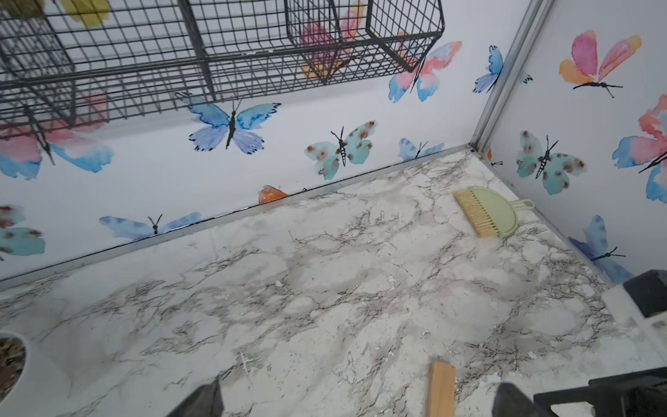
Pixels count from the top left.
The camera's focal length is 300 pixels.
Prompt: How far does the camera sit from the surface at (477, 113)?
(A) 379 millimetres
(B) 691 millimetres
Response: B

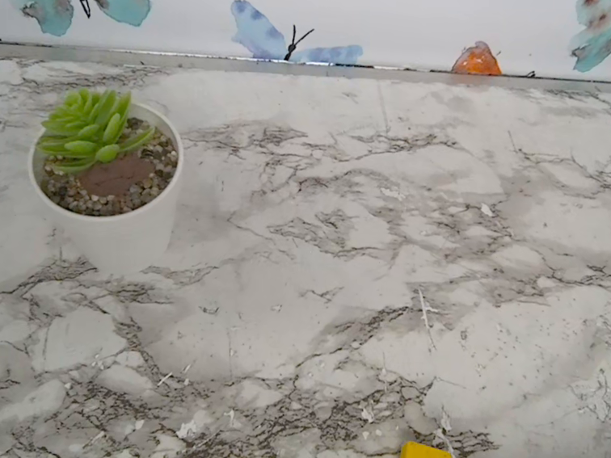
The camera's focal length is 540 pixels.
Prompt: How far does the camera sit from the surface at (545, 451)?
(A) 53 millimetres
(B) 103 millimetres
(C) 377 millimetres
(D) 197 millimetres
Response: C

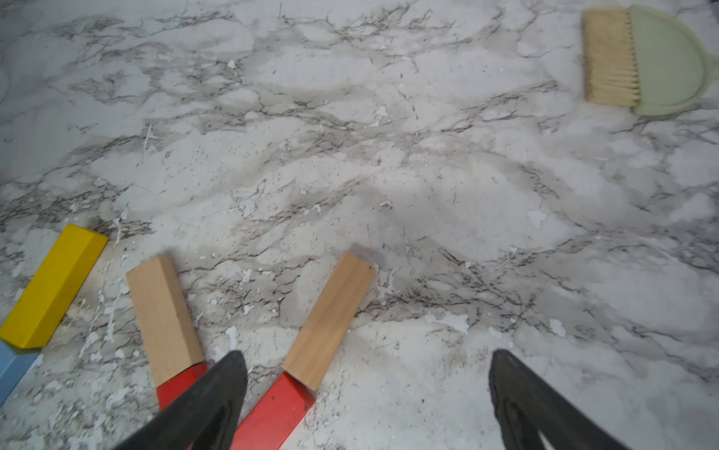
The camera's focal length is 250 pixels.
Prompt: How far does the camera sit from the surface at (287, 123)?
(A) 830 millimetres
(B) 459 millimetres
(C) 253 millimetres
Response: C

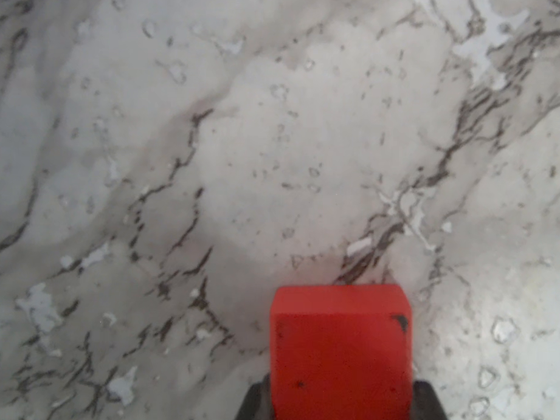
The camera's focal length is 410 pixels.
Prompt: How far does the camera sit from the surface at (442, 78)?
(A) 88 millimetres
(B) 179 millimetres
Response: A

